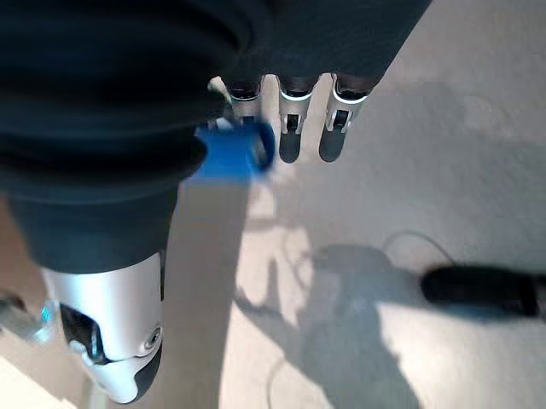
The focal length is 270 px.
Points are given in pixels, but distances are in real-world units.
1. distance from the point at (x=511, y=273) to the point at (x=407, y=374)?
About 20.2 cm.
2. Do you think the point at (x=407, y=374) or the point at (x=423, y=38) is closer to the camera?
The point at (x=407, y=374).
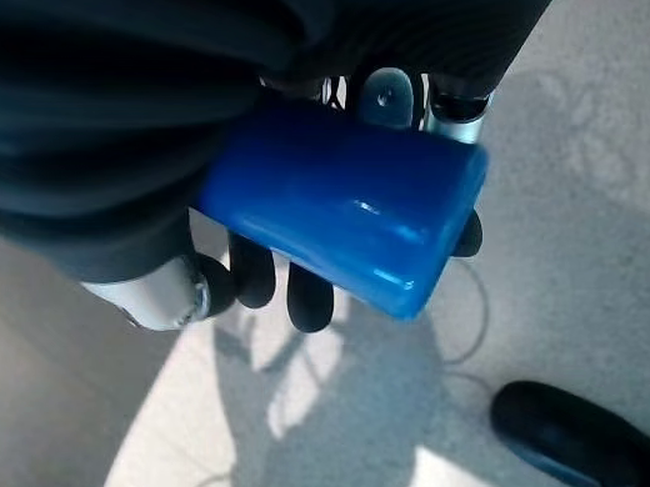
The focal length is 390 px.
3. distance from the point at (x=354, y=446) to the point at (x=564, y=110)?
About 37.6 cm.
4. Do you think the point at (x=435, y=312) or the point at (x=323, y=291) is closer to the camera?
The point at (x=323, y=291).
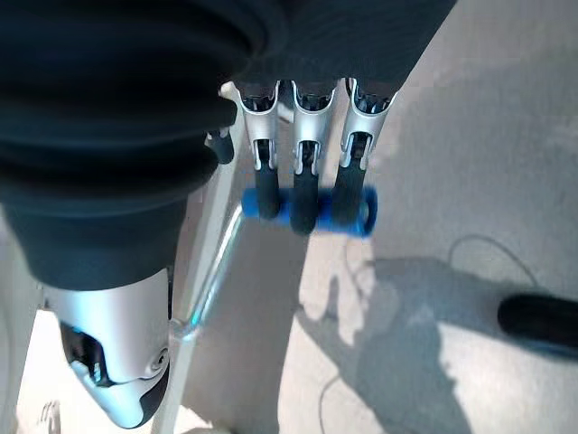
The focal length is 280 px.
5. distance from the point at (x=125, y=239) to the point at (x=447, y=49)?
About 60.4 cm.
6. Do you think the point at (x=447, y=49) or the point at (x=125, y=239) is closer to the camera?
The point at (x=125, y=239).
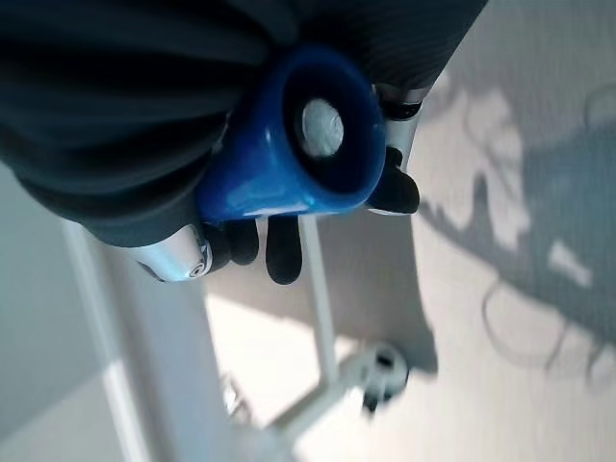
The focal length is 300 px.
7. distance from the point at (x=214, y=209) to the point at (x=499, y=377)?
About 58.5 cm.
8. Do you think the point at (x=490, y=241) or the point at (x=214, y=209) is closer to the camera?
The point at (x=214, y=209).
